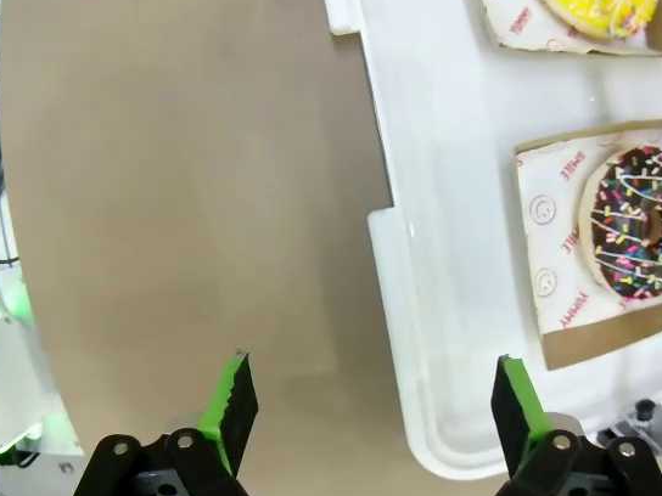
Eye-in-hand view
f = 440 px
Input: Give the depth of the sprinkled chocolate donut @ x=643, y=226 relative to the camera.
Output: 20.9 cm
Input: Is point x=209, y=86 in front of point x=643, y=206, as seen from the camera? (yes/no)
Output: no
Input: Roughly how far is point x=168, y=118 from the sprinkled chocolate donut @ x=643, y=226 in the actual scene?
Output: 29.1 cm
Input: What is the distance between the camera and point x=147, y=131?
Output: 25.6 cm
